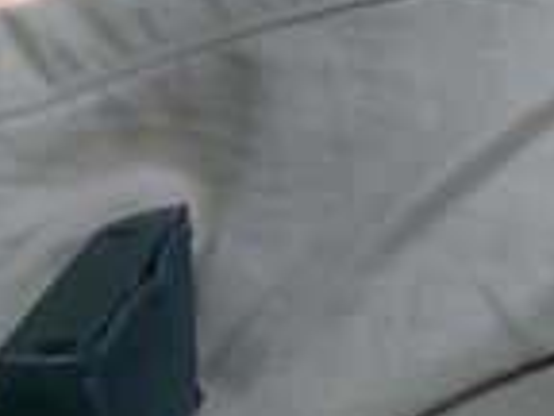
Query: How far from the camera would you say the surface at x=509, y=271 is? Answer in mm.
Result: 101 mm
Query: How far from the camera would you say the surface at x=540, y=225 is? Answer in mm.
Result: 105 mm
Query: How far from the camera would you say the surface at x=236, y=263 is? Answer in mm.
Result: 99 mm
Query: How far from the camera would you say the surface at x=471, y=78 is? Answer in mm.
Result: 113 mm
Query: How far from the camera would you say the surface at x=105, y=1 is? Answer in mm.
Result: 108 mm
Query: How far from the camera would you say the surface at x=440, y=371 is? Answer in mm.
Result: 96 mm
